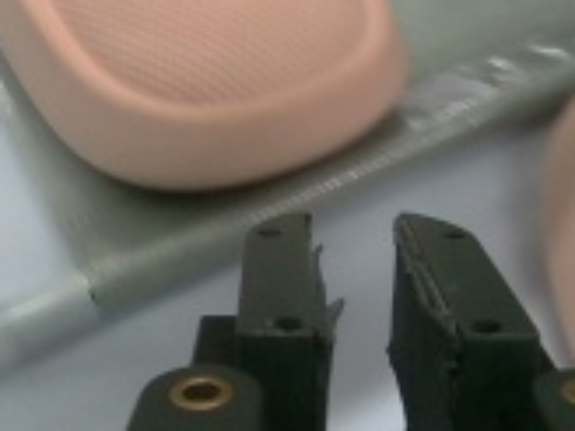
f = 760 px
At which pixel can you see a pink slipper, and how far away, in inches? (177,19), 6.6 inches
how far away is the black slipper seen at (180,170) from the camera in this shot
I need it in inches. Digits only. can't see any black slipper
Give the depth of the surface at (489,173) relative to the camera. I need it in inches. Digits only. 7.5
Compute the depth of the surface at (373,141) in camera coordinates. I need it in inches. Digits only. 7.3
